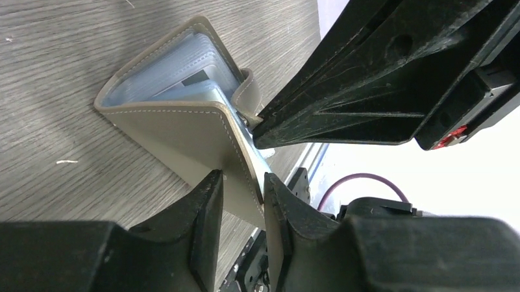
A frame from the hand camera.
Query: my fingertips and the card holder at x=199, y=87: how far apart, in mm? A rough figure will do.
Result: 51 millimeters in a straight line.
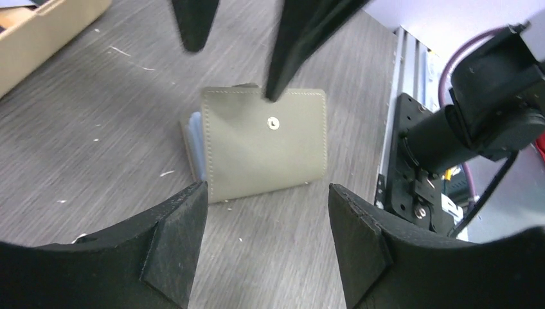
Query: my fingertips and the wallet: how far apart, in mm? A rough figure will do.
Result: 55 millimeters in a straight line.
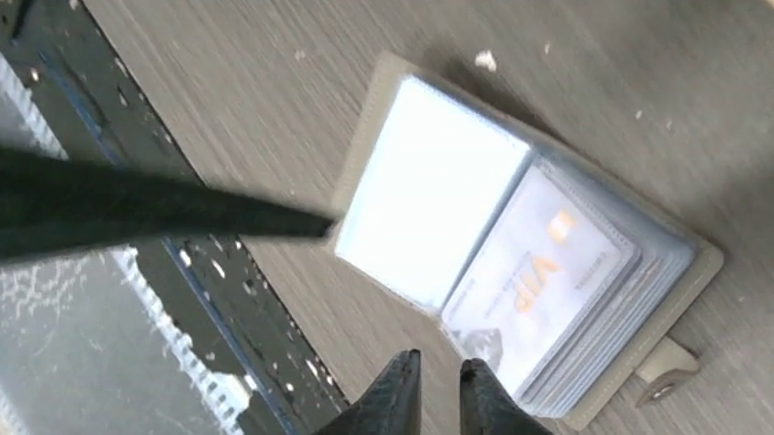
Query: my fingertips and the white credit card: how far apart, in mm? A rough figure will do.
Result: 100 millimeters in a straight line.
